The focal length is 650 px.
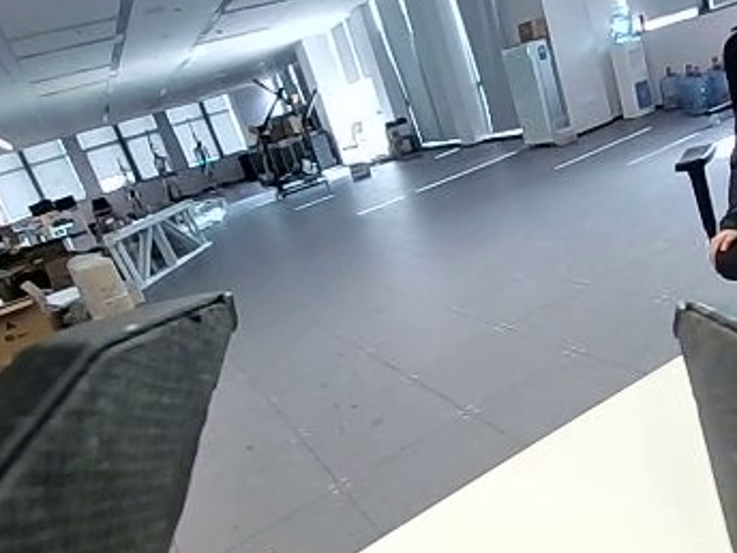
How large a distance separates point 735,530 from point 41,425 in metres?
0.08

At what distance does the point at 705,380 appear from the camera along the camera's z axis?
0.08 meters

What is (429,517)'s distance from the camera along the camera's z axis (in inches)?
21.40

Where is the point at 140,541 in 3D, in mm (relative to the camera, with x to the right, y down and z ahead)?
(-25, 29, 76)

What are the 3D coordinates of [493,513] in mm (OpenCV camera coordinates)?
(102, 193, 516)

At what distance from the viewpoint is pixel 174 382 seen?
0.08m

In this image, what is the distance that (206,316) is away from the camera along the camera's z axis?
0.308 ft

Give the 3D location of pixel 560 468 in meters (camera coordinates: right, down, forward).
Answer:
(0.164, 0.165, 0.537)

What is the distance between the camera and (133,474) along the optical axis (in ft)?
0.25

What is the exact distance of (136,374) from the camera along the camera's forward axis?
7.7 cm

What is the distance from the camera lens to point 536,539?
471mm

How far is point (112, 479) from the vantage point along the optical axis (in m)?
0.07

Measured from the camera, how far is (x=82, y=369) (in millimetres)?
70
